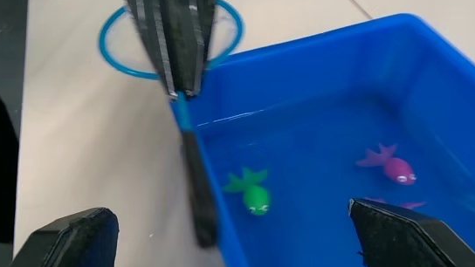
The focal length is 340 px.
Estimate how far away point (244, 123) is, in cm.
28.1
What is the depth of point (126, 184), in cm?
27.5
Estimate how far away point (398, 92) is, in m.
0.27
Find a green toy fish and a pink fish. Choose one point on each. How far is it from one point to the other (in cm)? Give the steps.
Green toy fish: at (255, 195), depth ≈ 23.2 cm
Pink fish: at (398, 169), depth ≈ 23.8 cm
Offset in the image plane ≈ 10.3 cm
Depth offset = 23.8 - 23.2 = 0.6 cm
Distance = sqrt(offset in the image plane^2 + depth offset^2) = sqrt(10.3^2 + 0.6^2) = 10.3 cm
